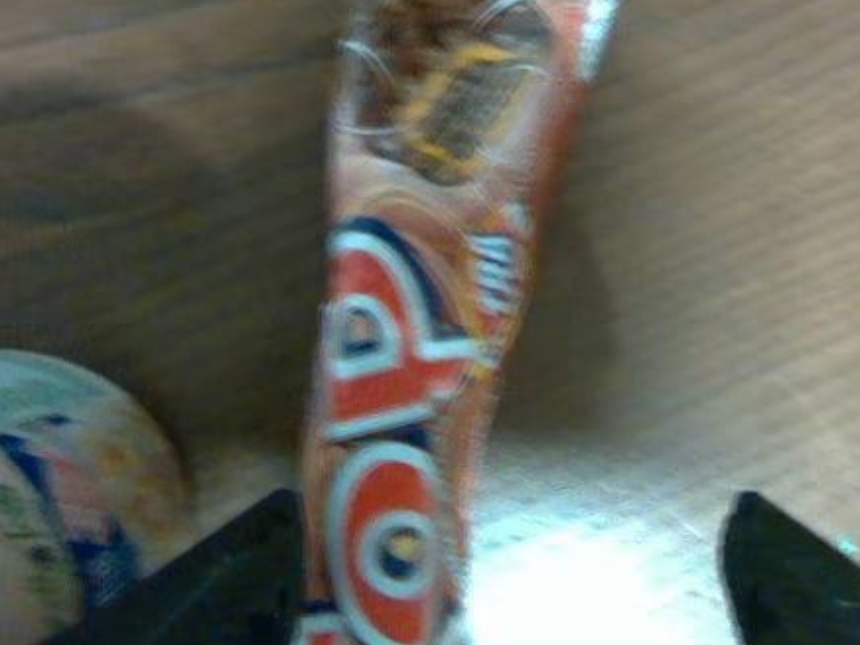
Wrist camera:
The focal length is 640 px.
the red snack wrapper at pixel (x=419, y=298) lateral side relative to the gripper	left
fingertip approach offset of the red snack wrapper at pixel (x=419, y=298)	2 cm
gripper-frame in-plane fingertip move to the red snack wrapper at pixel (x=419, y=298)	left: 1 cm and up: 3 cm
